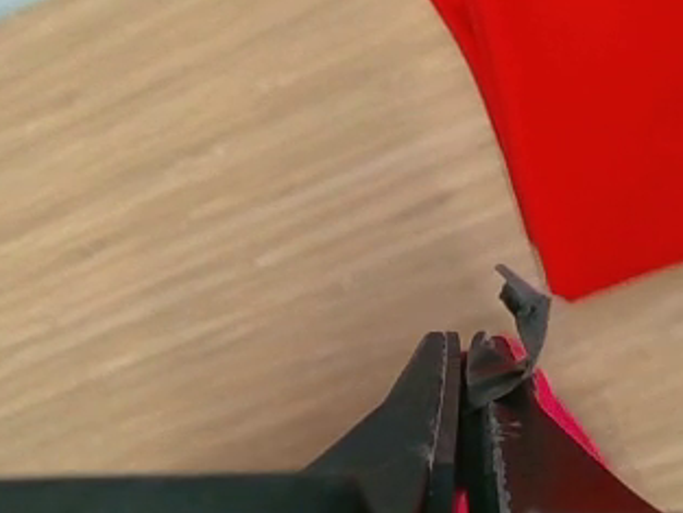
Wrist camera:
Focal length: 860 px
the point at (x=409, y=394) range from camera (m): 0.116
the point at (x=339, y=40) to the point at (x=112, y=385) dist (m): 0.170
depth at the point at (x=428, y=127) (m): 0.335
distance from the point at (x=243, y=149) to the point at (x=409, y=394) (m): 0.261
